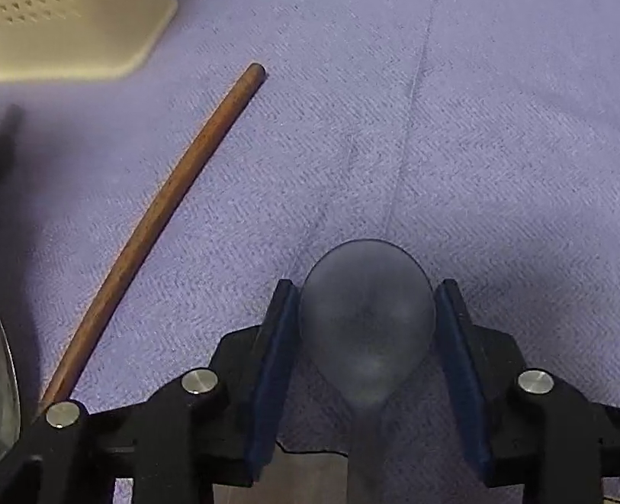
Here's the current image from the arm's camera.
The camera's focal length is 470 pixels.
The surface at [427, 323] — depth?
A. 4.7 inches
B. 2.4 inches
A. 4.7 inches
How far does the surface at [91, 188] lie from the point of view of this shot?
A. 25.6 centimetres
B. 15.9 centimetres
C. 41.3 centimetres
B. 15.9 centimetres
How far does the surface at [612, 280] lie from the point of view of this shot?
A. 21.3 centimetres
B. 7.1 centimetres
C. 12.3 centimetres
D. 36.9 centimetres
C. 12.3 centimetres
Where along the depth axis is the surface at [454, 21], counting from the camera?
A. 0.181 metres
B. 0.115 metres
A. 0.181 metres
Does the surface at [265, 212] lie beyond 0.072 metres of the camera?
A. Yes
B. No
A. Yes
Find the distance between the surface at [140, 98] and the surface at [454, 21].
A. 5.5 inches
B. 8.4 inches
A. 5.5 inches
